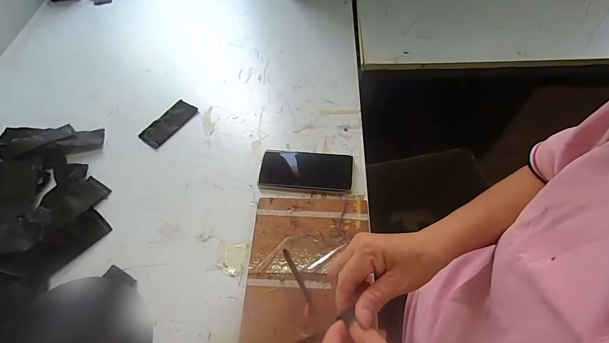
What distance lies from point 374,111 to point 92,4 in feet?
3.013

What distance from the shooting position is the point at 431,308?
0.384m

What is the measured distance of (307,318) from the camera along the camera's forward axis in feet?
1.368

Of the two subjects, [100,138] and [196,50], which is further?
[196,50]

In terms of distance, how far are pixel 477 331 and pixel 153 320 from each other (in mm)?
404

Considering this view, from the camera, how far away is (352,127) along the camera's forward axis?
1.957 feet

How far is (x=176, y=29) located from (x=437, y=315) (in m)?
0.835

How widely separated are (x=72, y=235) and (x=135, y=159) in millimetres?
163

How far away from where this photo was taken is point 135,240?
0.499 meters

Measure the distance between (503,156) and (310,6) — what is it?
2.609 ft

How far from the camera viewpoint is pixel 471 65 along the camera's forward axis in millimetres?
677

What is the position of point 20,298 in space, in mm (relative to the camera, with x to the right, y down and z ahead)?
(-410, 183, 446)

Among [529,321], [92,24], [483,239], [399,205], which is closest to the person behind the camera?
[529,321]

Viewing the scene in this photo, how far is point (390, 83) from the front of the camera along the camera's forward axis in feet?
3.285

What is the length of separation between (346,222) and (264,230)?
130 mm

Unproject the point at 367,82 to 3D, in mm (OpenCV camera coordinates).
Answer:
(202, -288, 998)

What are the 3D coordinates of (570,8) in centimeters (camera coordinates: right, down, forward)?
(64.7, -39.7, 75.2)

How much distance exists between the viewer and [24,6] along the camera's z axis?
3.066ft

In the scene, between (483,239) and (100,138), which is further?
(100,138)

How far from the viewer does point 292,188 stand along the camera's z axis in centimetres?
52.7

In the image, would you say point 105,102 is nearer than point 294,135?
No

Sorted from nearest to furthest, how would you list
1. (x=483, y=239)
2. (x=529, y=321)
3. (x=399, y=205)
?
(x=529, y=321) → (x=483, y=239) → (x=399, y=205)

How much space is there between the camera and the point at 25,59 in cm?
76.5
